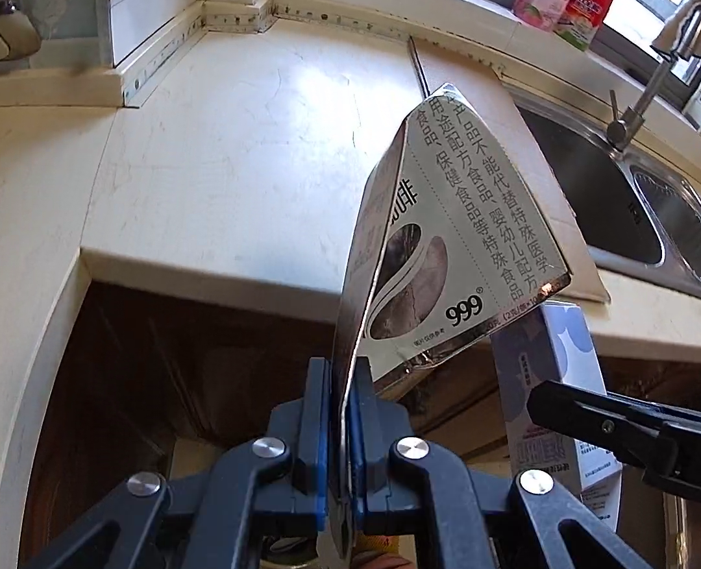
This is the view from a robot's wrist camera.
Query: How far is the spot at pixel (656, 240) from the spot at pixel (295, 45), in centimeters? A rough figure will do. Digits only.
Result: 64
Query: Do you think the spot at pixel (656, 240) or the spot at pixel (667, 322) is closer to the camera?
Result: spot at pixel (667, 322)
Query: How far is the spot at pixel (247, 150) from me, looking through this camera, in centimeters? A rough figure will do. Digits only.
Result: 35
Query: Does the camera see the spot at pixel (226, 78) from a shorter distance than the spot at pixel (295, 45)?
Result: Yes.
